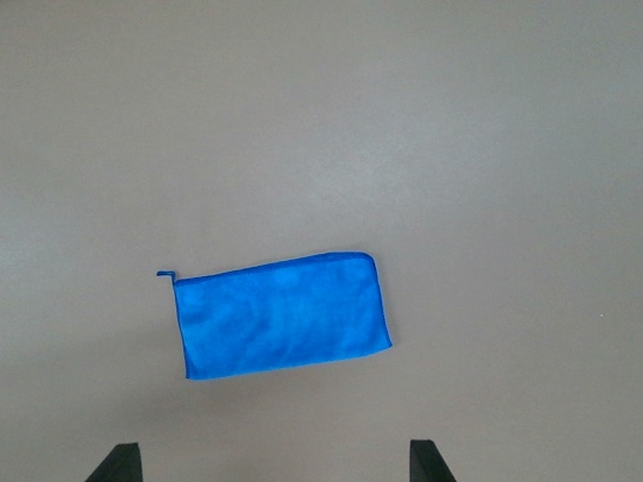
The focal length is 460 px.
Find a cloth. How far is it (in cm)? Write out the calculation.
Location: (307, 310)
Opposite edges: (178, 326), (380, 296)
Size in pixels = √((380 − 178)² + (326 − 296)²) = 204 px
Actual size ≈ 28.7 cm
Depth = focal length × actual size ÷ size in pixels = 460 × 28.7 ÷ 204 = 64.7 cm
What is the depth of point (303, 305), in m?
0.64
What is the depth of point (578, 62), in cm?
60.2
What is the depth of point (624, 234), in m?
0.62
